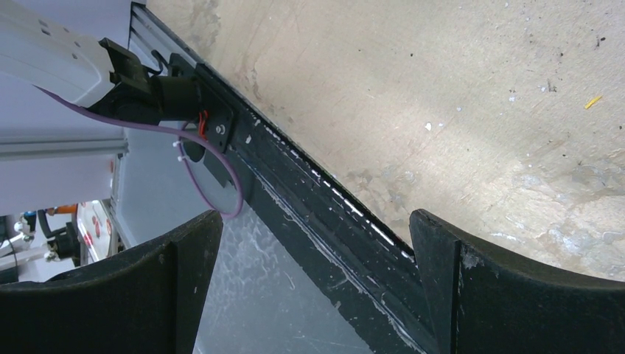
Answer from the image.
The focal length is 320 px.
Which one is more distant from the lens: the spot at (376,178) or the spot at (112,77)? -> the spot at (112,77)
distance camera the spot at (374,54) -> 280 mm
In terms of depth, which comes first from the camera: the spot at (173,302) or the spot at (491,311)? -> the spot at (491,311)
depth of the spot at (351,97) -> 302 mm
